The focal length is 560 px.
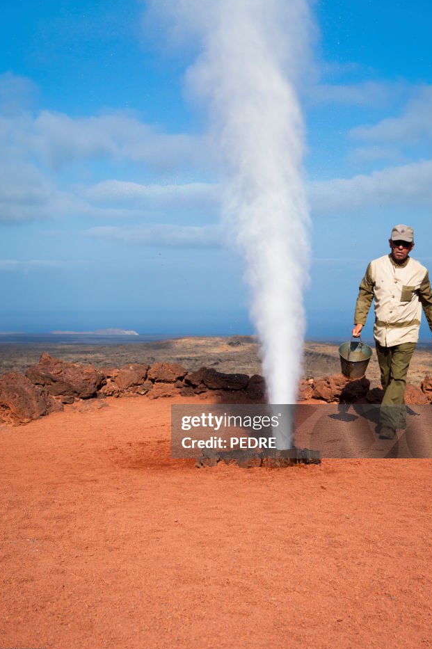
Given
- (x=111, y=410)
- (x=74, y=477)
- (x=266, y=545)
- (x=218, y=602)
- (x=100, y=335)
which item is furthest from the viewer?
(x=100, y=335)

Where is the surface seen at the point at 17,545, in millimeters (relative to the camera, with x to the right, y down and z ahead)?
(-1427, 1587, 4090)

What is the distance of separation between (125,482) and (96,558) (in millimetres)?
1860

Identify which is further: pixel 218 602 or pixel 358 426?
pixel 358 426

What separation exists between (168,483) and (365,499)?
1.90 metres

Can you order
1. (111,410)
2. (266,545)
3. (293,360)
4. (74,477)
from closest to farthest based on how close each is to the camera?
(266,545) < (74,477) < (293,360) < (111,410)

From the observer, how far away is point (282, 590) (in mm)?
3385

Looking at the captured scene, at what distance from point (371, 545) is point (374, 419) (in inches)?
181

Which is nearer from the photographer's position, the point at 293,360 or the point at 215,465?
the point at 215,465

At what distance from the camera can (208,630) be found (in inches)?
117

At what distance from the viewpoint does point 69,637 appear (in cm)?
294

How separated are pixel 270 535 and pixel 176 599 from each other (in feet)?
3.75

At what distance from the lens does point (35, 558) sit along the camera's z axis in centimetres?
387

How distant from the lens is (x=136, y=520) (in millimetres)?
4579

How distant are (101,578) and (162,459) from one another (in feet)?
10.6

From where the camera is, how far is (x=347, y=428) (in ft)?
26.5

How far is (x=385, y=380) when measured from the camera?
7355 mm

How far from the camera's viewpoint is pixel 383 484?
18.3ft

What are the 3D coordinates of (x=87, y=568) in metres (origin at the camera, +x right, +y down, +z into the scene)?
(-0.84, 1.59, 3.71)

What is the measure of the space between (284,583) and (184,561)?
2.32 feet

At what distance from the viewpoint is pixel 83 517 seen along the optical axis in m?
4.65

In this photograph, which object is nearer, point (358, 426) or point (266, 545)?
point (266, 545)

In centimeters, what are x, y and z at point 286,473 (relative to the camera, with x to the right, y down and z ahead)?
(75, 158, 601)
